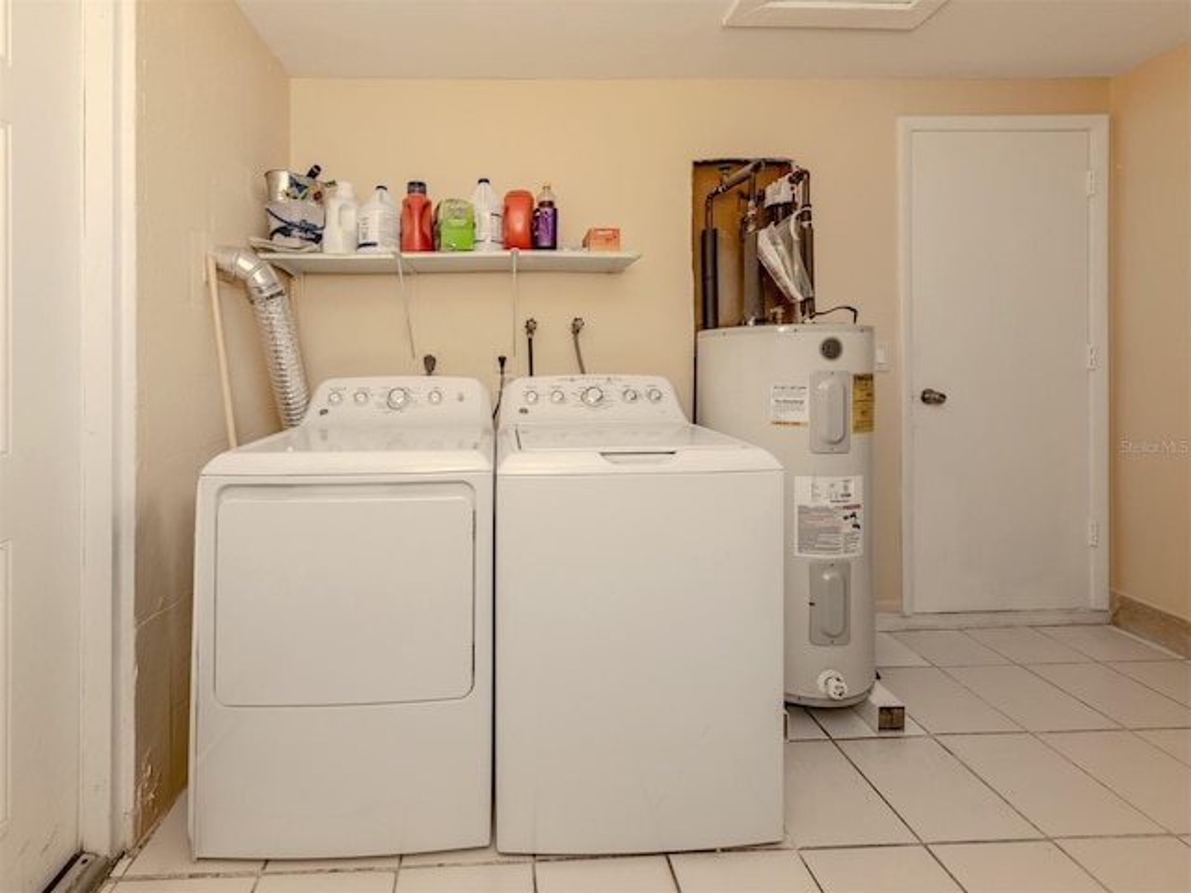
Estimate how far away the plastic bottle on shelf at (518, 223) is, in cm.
267.8
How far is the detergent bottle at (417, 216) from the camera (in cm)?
268.2
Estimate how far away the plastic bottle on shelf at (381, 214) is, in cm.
262.3
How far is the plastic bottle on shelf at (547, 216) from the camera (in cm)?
269.1
